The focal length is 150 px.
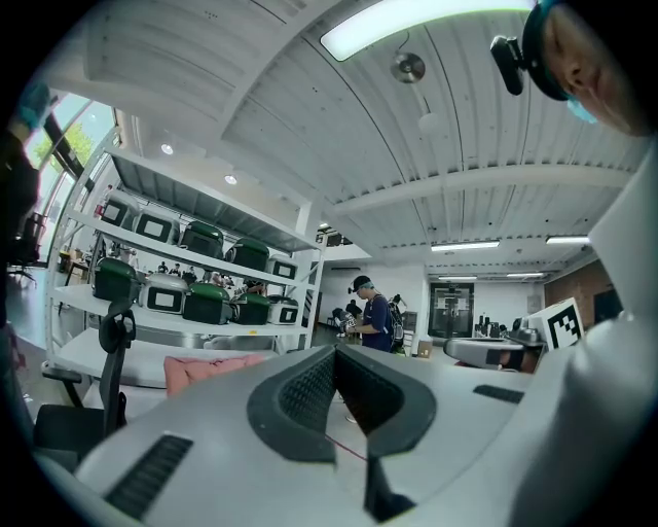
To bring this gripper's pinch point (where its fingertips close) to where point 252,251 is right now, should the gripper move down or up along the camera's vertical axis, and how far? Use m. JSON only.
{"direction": "up", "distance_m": 0.160}

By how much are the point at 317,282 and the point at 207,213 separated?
1.209 m

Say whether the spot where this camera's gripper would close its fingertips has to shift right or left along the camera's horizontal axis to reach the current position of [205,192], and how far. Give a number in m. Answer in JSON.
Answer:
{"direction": "left", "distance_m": 0.814}

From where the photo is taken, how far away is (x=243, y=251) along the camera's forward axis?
107.7 cm

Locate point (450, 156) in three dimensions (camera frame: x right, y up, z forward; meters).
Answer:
(1.271, 1.151, 1.199)

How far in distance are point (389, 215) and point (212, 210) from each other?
2511mm

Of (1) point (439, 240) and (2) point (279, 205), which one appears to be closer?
(1) point (439, 240)

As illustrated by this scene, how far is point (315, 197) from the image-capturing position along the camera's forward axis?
7.144 feet

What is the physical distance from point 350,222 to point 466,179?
199.5 centimetres

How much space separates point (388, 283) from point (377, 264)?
726 millimetres

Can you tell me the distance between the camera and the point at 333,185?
209.1 cm

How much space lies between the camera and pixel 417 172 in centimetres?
155.2

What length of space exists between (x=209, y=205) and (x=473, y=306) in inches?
279.22

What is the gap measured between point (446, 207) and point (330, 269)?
14.545 ft

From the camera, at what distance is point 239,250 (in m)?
1.055

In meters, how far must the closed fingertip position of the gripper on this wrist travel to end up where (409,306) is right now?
4.714

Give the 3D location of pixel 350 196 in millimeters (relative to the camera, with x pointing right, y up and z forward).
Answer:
(295, 1068, 2262)

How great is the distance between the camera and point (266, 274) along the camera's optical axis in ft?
3.671

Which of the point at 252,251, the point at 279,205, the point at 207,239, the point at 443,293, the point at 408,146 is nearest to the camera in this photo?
the point at 207,239

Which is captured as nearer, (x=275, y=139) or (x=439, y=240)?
(x=275, y=139)

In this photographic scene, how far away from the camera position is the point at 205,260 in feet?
2.604

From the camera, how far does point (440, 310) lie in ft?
15.770

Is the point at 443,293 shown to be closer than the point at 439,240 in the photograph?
No

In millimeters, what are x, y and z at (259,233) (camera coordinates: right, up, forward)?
(-705, 318, 1438)

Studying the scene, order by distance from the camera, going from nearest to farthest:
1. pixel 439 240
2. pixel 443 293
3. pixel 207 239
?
1. pixel 207 239
2. pixel 439 240
3. pixel 443 293

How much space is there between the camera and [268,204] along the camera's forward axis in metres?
3.904

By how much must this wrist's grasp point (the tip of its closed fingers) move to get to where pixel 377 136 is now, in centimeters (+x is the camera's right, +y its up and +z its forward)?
(45.6, 133.1, 113.0)
